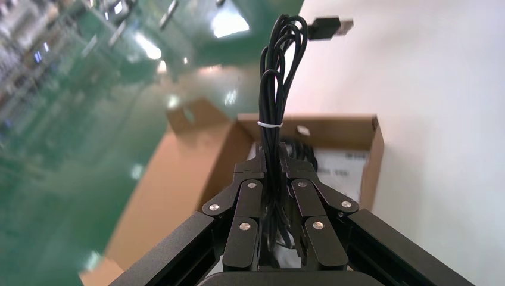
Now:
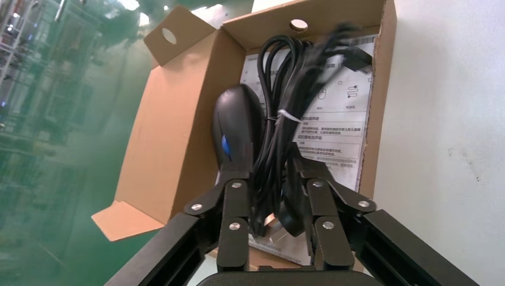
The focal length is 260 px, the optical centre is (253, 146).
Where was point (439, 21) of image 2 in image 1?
[417, 157]
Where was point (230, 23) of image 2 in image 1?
[244, 121]
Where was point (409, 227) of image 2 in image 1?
out of view
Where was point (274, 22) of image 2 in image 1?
[282, 126]
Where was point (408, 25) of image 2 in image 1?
[392, 152]
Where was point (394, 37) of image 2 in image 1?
[380, 161]
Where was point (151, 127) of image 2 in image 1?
[156, 190]
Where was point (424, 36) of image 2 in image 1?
[405, 166]
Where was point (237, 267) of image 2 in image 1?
on the gripper
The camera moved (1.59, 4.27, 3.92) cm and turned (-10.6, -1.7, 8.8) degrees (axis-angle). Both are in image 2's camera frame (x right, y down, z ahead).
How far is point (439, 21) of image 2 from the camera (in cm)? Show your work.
Same point in image 1: (417, 157)
Lens distortion: small
Without the rotation = (417, 157) rotated by (10.6, 1.7, -8.8) degrees = (427, 82)
Shift in y = 82 - 21 = 61 px
Pixels from centre = 82 - 146 = -64 px
Depth = (focal length * move down - pixels from centre * move ahead) / shift = (260 * 4.27 - (-64) * 3.92) / 61 = (1110.2 - (-250.88)) / 61 = 1361.08 / 61 = 22.3 cm
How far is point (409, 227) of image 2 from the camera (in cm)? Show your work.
Same point in image 1: out of view, so can't triangulate
Estimated depth ≈ 19.2 cm
